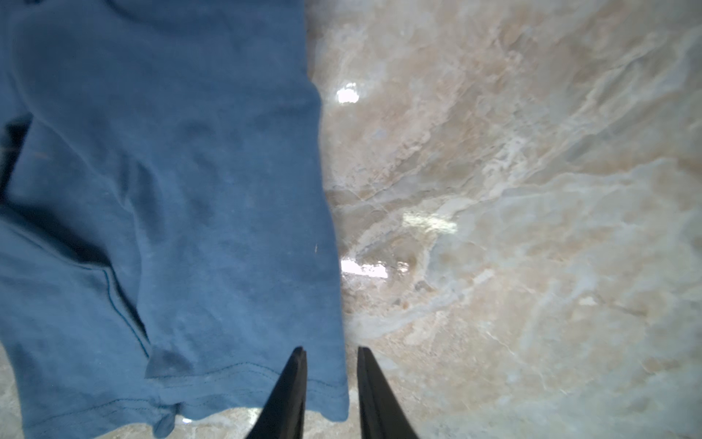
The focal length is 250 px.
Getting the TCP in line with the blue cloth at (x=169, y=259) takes 87 mm to the left and 15 mm up.
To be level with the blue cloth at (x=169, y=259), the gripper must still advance 41 mm.
